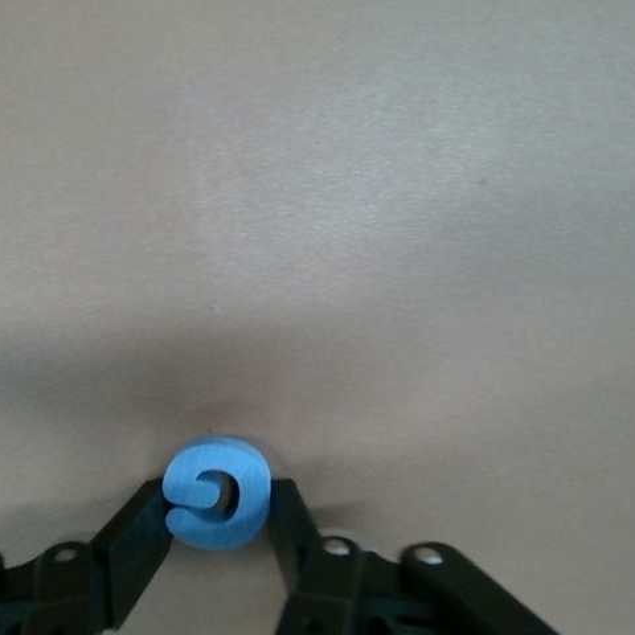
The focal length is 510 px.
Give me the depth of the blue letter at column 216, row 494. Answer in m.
0.144
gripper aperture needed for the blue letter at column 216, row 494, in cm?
3.1
